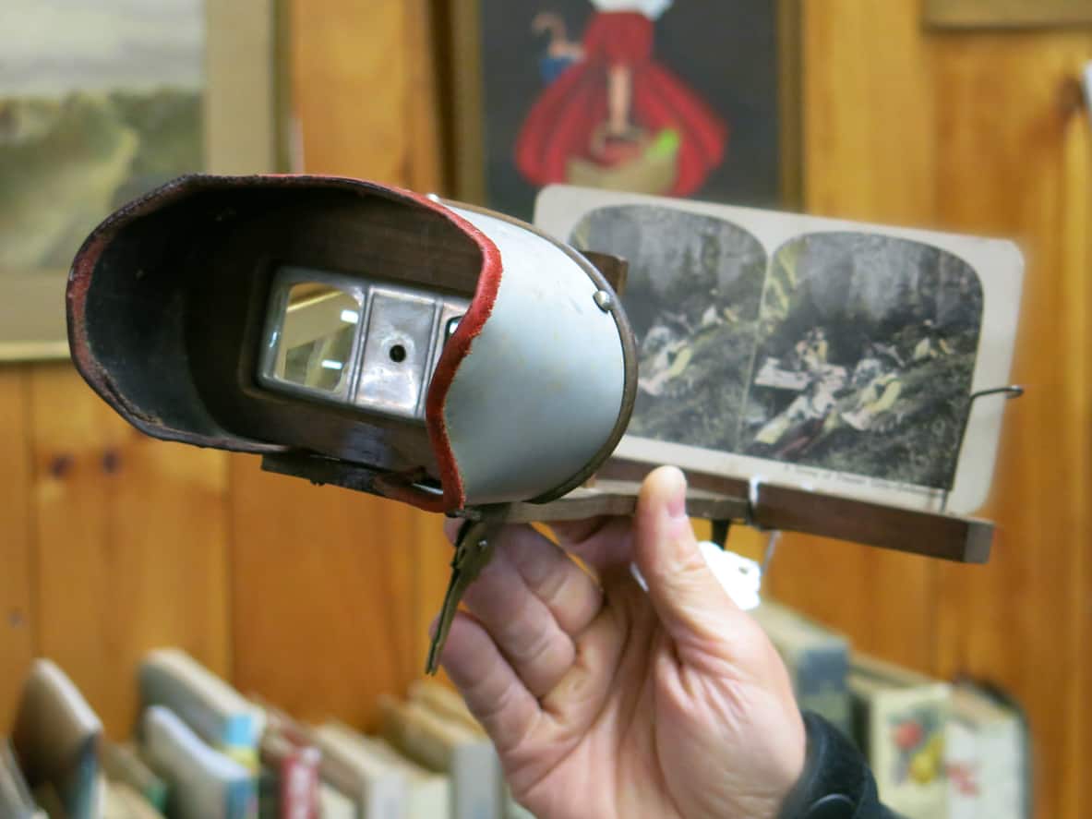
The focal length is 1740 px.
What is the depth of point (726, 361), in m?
0.58
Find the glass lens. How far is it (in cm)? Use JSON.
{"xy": [317, 338], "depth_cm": 51.3}
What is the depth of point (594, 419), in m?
0.48
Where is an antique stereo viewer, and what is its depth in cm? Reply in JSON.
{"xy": [401, 359], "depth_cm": 50.1}
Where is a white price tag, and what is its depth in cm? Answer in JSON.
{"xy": [726, 574], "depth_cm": 57.6}
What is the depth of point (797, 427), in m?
0.58
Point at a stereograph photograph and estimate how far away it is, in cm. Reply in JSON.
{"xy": [801, 340], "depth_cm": 57.6}
